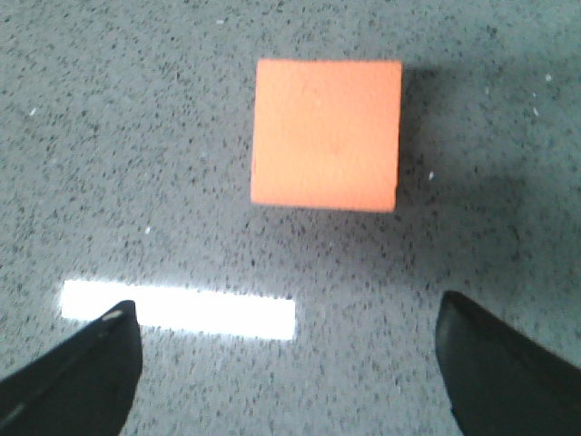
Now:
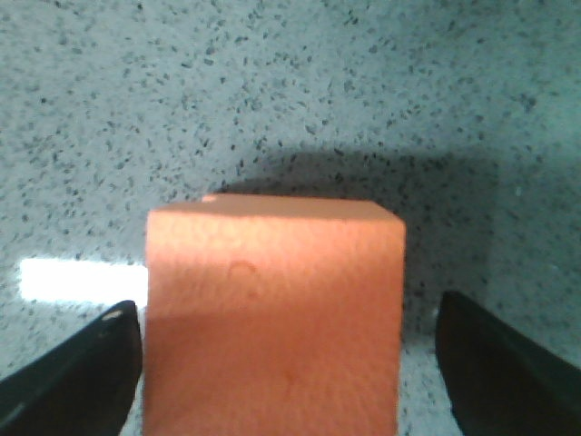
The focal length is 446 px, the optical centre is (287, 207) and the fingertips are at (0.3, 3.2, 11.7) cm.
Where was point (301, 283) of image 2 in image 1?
[342, 98]
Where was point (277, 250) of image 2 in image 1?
[329, 80]
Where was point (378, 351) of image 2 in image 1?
[385, 134]
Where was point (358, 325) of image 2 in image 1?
[373, 121]
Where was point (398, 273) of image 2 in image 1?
[397, 91]
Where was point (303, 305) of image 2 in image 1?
[343, 110]
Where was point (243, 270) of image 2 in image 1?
[310, 91]
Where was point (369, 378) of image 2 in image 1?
[381, 150]
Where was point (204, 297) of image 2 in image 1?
[287, 107]
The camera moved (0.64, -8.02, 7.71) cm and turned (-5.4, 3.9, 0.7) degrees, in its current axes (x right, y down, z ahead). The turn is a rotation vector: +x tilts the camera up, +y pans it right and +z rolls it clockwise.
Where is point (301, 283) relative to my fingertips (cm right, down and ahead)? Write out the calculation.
In image 1: (342, 98)
Lens distortion: small
Corrected for the turn = (342, 98) rotated by (5.4, -3.9, -0.7) degrees = (311, 53)
Parallax in y = 53 - 283 = -230 px
Pixels from centre = 53 - 207 = -154 px
Depth = (focal length * move down - pixels from centre * move ahead) / parallax = (446 * (-8.02) - (-154) * 7.71) / (-230) = (-3576.92 - (-1187.34)) / (-230) = -2389.58 / (-230) = 10.4 cm
Right of the camera = (x - centre x) * depth / focal length = (301 - 287) * 10.4 / 446 = 0.3 cm
Down from the camera = (y - centre y) * depth / focal length = (283 - 207) * 10.4 / 446 = 1.8 cm
From the fingertips = (right, down, depth) - fingertips = (0.3, 1.8, 10.4) - (0.3, 3.2, 11.7) = (0.0, -1.4, -1.3) cm
Between the fingers? maybe
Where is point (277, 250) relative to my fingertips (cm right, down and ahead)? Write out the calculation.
In image 1: (329, 80)
Lens distortion: small
Corrected for the turn = (329, 80) rotated by (5.4, -3.9, -0.7) degrees = (297, 33)
Parallax in y = 33 - 250 = -217 px
Pixels from centre = 33 - 207 = -174 px
Depth = (focal length * move down - pixels from centre * move ahead) / parallax = (446 * (-8.02) - (-174) * 7.71) / (-217) = (-3576.92 - (-1341.54)) / (-217) = -2235.38 / (-217) = 10.3 cm
Right of the camera = (x - centre x) * depth / focal length = (277 - 287) * 10.3 / 446 = -0.2 cm
Down from the camera = (y - centre y) * depth / focal length = (250 - 207) * 10.3 / 446 = 1.0 cm
From the fingertips = (right, down, depth) - fingertips = (-0.2, 1.0, 10.3) - (0.3, 3.2, 11.7) = (-0.5, -2.2, -1.4) cm
Between the fingers? no
